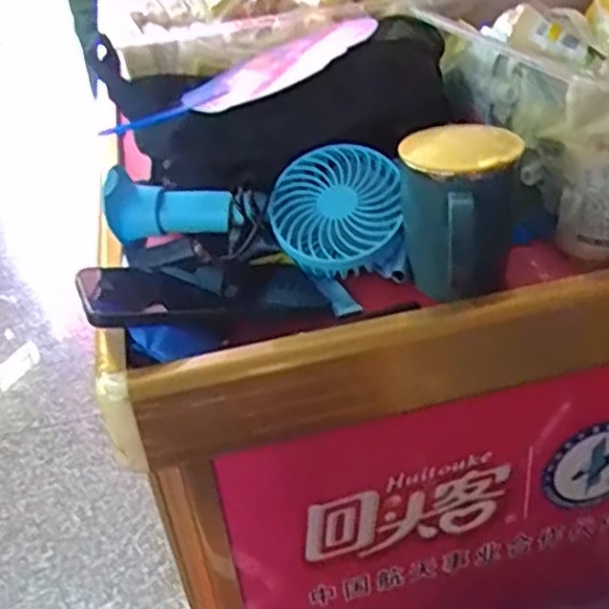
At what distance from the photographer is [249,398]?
0.449m

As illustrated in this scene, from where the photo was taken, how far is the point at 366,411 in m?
0.484

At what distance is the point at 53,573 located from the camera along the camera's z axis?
114.4 cm

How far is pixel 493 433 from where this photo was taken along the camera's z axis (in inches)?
21.13

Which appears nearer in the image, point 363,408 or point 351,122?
point 363,408

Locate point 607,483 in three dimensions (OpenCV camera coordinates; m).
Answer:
(0.245, 0.145, 0.594)

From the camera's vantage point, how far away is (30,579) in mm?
1139

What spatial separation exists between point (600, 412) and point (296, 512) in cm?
23.9

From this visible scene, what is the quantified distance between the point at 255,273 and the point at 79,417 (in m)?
0.973

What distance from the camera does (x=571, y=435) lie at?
0.558 metres

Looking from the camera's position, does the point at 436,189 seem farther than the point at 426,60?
No

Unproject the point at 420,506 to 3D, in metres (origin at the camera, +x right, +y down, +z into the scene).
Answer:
(0.088, 0.154, 0.561)

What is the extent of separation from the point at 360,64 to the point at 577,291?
227mm

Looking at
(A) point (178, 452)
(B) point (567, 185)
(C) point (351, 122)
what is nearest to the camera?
(A) point (178, 452)

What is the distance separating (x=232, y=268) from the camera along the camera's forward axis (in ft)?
1.851

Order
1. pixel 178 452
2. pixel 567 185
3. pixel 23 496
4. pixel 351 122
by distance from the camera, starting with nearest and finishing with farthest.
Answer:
pixel 178 452, pixel 567 185, pixel 351 122, pixel 23 496

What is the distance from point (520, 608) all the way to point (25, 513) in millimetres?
884

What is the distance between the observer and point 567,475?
1.900 feet

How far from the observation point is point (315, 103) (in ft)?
1.758

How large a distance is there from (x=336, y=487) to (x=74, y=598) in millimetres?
749

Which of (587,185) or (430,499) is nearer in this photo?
(587,185)

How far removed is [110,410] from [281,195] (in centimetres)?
21.1

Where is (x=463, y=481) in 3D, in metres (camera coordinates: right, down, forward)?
(0.121, 0.134, 0.558)
